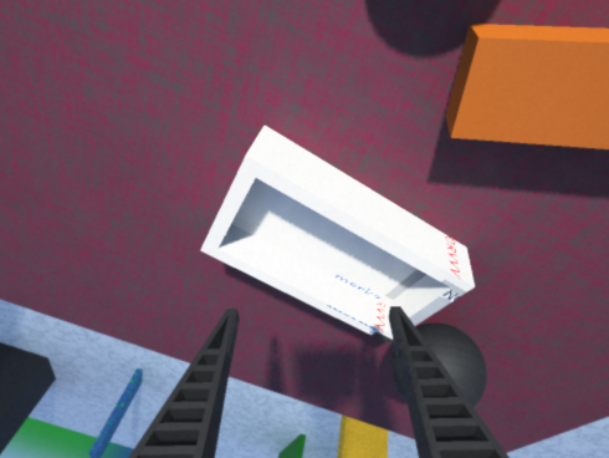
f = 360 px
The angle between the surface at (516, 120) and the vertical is 90 deg.
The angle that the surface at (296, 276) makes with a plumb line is 0 deg.
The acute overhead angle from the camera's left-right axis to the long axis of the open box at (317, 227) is 29 deg.
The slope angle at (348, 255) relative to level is 0 deg.
